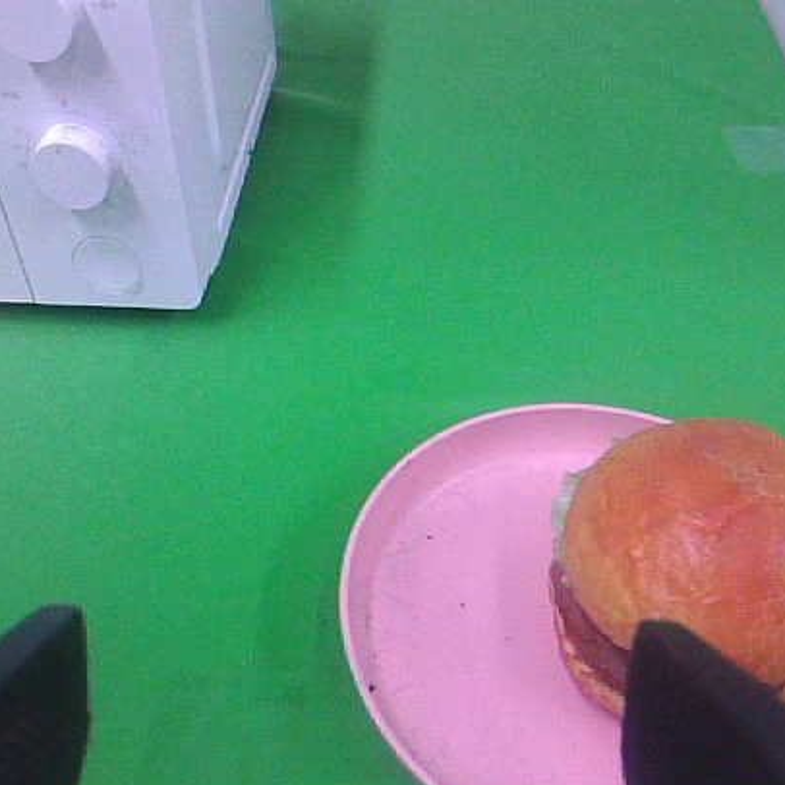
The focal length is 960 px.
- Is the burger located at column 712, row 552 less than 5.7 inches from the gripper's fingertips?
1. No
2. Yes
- 1. No
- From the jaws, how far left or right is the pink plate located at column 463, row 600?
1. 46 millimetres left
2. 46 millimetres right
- 2. 46 millimetres right
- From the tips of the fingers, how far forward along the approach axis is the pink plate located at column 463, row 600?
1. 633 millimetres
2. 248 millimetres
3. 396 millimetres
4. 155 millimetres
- 2. 248 millimetres
